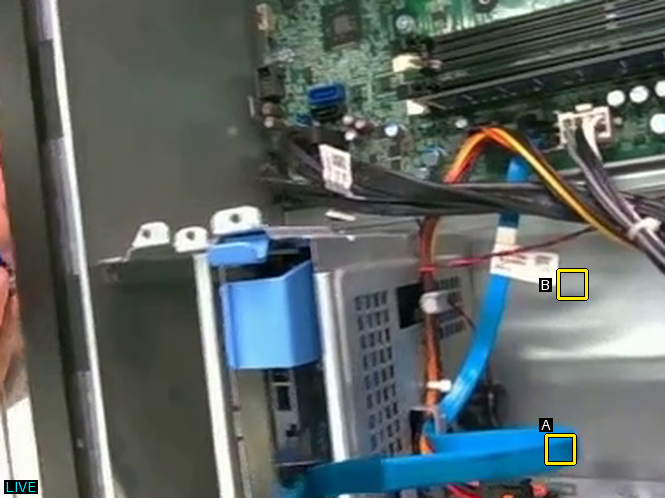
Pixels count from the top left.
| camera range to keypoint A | 177 mm |
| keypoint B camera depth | 315 mm |
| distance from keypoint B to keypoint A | 152 mm |
